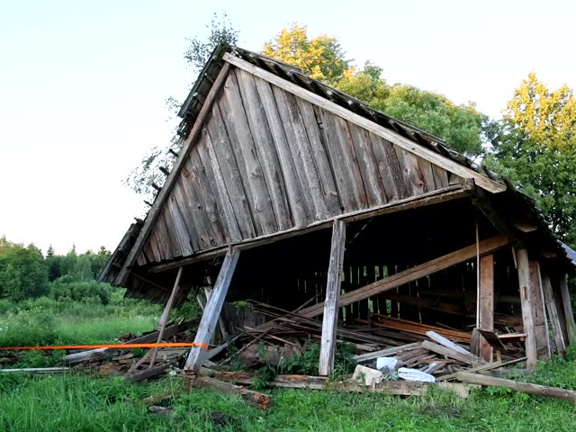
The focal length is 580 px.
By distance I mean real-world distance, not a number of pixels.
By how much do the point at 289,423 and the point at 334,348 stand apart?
82.0 inches

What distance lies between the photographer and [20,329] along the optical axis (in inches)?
536

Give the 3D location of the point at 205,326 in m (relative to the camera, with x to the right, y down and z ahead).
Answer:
(-1.28, 1.71, 9.19)

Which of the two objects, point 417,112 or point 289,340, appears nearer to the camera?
point 289,340

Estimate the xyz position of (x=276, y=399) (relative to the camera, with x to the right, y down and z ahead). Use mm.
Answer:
(-134, 2228, 7137)

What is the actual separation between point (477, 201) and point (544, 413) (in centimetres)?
285

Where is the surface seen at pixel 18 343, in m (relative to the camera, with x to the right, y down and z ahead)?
(-5.69, 2.69, 12.72)

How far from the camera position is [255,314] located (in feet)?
39.3

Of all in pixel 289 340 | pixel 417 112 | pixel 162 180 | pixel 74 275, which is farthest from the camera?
pixel 74 275

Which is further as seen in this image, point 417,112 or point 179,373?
point 417,112

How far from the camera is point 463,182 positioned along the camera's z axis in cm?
727

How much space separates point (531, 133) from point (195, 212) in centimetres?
2675

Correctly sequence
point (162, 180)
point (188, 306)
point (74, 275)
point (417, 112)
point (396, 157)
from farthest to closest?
point (74, 275) > point (417, 112) > point (162, 180) > point (188, 306) > point (396, 157)

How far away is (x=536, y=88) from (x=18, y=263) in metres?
34.7

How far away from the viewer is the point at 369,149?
8.37m

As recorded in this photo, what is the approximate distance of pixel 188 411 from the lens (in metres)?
6.31

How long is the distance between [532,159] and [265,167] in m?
26.3

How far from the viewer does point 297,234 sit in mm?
9335

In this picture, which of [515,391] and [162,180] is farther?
[162,180]

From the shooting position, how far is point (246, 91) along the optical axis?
9.81 m

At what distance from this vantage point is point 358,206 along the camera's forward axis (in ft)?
28.1

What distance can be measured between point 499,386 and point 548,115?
29402 mm

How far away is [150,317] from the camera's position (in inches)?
978
